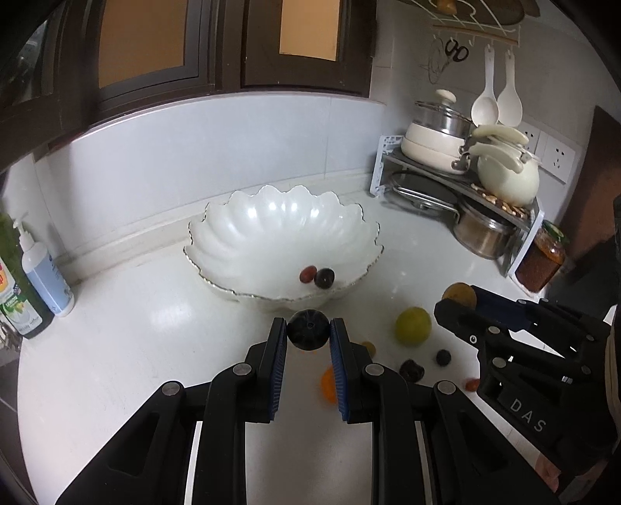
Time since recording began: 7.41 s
Estimate how far from the lens the white scalloped bowl located at (248, 229) is. (Unit: cm)
=> 41.8
Can you see whether the dark plum located at (324, 278) or the dark round fruit located at (308, 333) is farther from the camera?
=> dark plum
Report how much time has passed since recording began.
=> 7.41 s
From where the camera sits, does the spot at pixel (193, 384) lie nearer than the spot at pixel (186, 282)?
=> yes
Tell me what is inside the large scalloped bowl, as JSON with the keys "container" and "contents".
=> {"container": "large scalloped bowl", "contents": ["small reddish-brown fruit", "small dark fruit"]}
Give me the range from the camera to the green-yellow fruit located at (412, 330). (Unit: cm)
=> 25.4
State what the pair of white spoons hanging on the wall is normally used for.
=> They are normally used for stirring and serving food.
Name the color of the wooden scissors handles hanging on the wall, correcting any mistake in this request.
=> Black, and they don't look wooden
